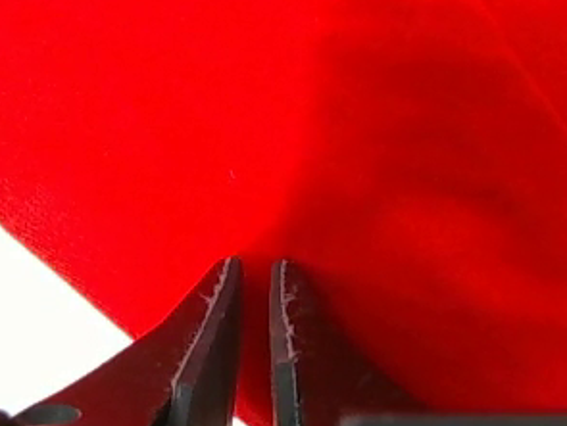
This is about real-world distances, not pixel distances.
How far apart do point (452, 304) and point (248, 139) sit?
1.99 inches

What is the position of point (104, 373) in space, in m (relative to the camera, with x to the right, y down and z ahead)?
(-0.021, 0.019, 0.091)

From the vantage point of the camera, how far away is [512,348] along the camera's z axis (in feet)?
0.447

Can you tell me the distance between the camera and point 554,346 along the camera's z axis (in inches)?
5.27

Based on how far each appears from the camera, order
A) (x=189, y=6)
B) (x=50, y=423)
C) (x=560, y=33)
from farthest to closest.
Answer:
(x=189, y=6), (x=560, y=33), (x=50, y=423)

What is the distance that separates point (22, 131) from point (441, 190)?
95 millimetres

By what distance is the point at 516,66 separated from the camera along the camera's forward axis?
132 millimetres

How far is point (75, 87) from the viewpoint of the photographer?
6.44 inches

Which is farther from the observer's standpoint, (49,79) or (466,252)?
(49,79)

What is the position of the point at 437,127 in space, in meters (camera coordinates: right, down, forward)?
(0.028, -0.016, 0.137)

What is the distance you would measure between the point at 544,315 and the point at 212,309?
0.060m

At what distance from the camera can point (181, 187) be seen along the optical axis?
15.6 centimetres

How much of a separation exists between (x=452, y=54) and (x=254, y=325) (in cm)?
6.5

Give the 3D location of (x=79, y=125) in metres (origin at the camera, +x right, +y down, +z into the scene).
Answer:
(-0.044, -0.019, 0.164)

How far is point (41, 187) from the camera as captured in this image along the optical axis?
16.9 cm

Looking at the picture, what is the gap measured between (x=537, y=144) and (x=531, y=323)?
0.104 feet

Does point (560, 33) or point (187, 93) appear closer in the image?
point (560, 33)

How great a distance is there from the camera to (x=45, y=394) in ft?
0.594

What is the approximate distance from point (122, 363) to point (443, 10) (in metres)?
0.084

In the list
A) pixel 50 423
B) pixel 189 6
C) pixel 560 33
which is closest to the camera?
pixel 50 423

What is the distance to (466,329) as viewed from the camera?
13.8 cm

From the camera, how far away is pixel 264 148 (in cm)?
14.9

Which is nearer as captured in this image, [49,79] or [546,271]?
[546,271]
